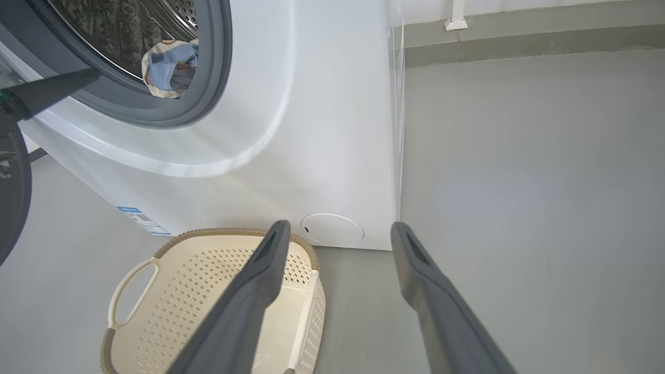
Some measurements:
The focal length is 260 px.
the spot at pixel (x=218, y=145) depth:
33 centimetres
range the spot at pixel (x=375, y=99) to the spot at pixel (x=590, y=305):
39 centimetres
the spot at pixel (x=216, y=32) z distance from camera:
22 centimetres
measured depth of the spot at pixel (x=590, y=305):
32 centimetres
the spot at pixel (x=435, y=129) depth:
61 centimetres
distant one of the spot at pixel (x=375, y=99), the spot at pixel (x=566, y=333):
The spot at pixel (x=566, y=333)
